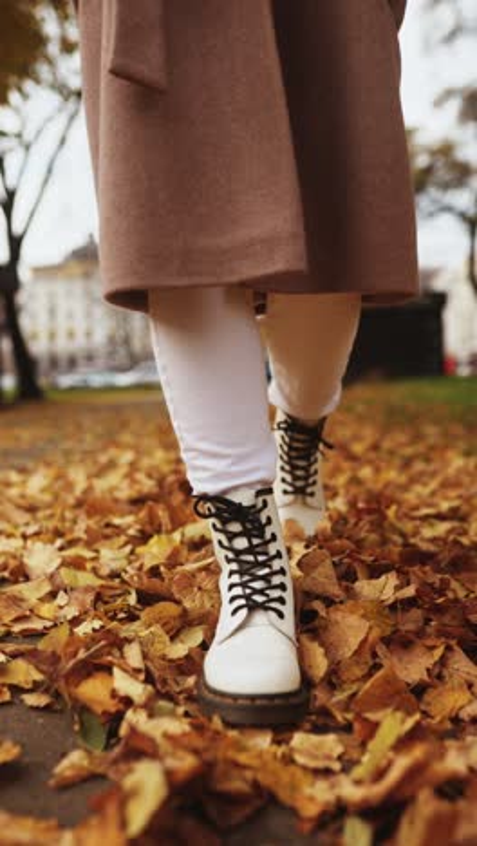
1. Taking 0.7 m as the threshold, is the black shoelace located at (248, 554) beyond it from the camera? (Y/N)
Y.
2. depth from camera for the white lace-up boot located at (252, 615)
Roughly 1.38 m.
3. Find the depth of the spot at (280, 161).
Roughly 1.36 m.
